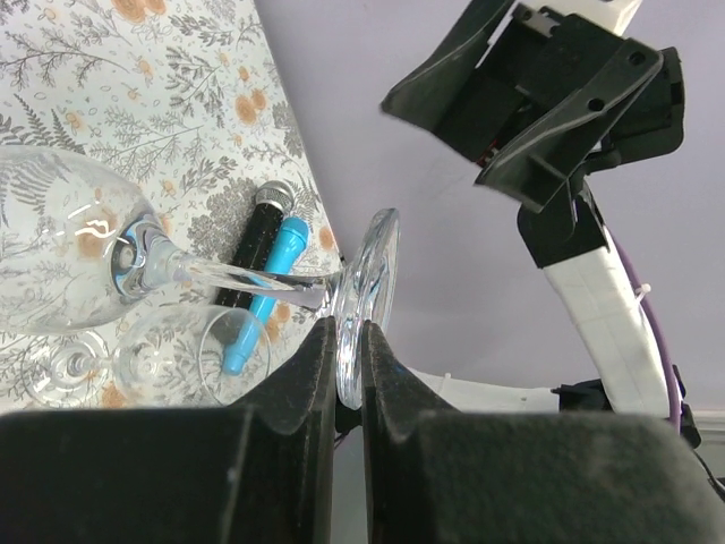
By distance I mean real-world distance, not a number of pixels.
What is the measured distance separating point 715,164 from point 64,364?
0.734 meters

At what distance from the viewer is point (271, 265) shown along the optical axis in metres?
0.571

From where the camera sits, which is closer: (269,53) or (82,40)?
(82,40)

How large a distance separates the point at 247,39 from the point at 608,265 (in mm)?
565

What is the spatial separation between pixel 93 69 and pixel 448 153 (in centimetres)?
48.2

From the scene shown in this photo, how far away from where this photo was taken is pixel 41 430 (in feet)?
0.106

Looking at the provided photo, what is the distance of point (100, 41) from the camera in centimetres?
43.3

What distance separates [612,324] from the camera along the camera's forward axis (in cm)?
38.3

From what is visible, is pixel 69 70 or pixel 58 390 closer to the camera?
pixel 58 390

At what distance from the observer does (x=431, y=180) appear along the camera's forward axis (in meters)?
0.725

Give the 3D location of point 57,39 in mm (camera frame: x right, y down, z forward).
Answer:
(-268, -214, 397)

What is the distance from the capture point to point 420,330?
86.2cm

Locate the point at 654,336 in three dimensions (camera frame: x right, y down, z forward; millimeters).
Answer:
(267, 53, 391)

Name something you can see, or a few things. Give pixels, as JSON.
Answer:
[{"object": "bowl", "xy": [62, 255]}]

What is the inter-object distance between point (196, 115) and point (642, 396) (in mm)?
562

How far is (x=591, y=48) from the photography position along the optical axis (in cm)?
25.2

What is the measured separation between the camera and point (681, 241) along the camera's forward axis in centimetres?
58.9

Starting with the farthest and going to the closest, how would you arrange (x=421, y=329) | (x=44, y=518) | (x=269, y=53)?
(x=421, y=329) → (x=269, y=53) → (x=44, y=518)
